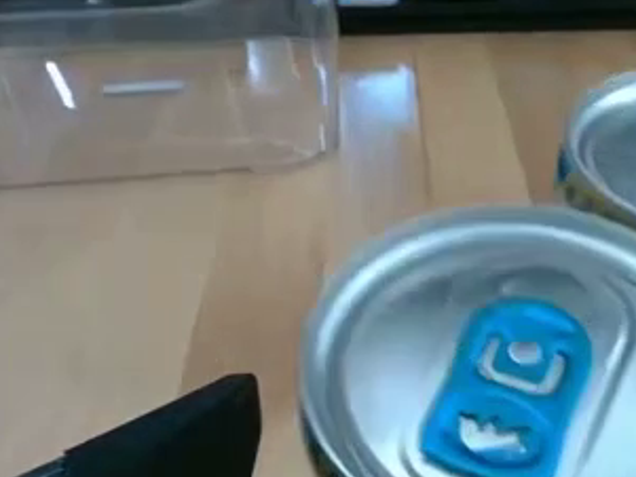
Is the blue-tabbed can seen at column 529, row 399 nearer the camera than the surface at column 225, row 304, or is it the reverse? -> The blue-tabbed can seen at column 529, row 399
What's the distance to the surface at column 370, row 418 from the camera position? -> About 7.2 cm
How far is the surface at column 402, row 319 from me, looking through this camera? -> About 8.3 cm
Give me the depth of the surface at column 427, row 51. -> About 42.9 cm
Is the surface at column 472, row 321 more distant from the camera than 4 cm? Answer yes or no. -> Yes
